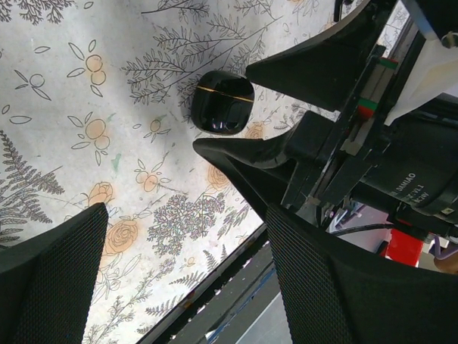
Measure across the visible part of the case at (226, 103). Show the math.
Real size ≈ 4.5 cm
Endpoints: (193, 95), (251, 110)
Size in pixels = √((251 - 193)² + (110 - 95)²) = 60 px
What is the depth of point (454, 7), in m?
0.093
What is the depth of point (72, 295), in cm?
10.4
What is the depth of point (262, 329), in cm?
47.1
